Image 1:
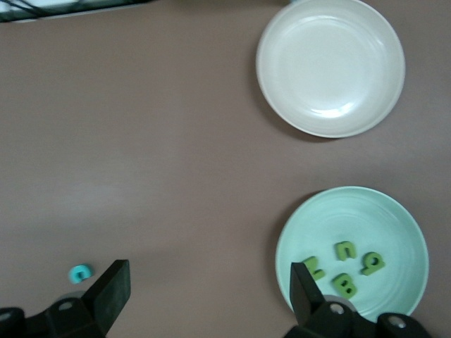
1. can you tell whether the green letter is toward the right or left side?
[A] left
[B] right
B
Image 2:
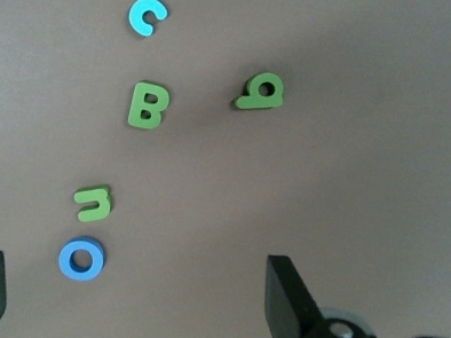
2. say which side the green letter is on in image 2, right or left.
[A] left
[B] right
A
